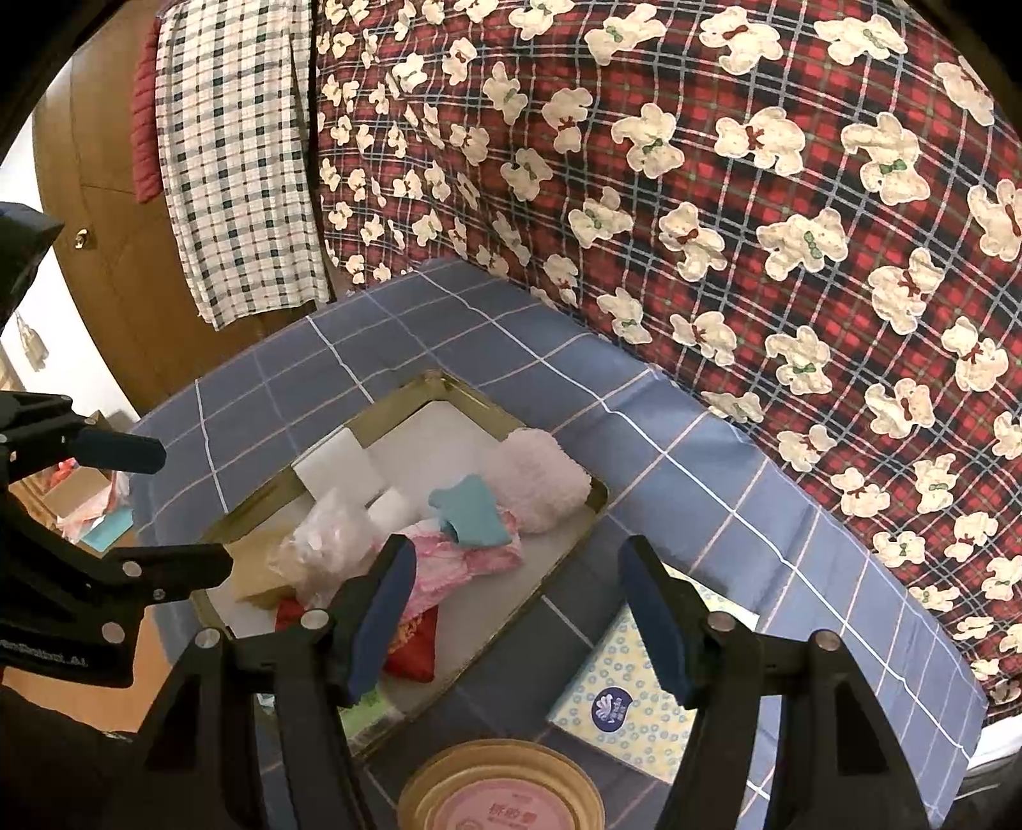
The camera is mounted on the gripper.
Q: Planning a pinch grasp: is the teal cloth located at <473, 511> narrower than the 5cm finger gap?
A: Yes.
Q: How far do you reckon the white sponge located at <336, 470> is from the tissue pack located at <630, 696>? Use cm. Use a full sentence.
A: In the real scene, the white sponge located at <336, 470> and the tissue pack located at <630, 696> are separated by 25.3cm, point to point.
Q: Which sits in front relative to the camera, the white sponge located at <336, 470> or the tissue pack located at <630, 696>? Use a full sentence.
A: Of the tissue pack located at <630, 696> and the white sponge located at <336, 470>, the one nearer the lens is the tissue pack.
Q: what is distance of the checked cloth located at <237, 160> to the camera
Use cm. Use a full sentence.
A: The camera sees the checked cloth located at <237, 160> at a depth of 55.2cm.
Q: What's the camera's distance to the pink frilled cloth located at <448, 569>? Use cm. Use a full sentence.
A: The pink frilled cloth located at <448, 569> sits 22.1cm from the camera.
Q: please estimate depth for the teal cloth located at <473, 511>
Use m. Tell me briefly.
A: The teal cloth located at <473, 511> sits 0.237m from the camera.
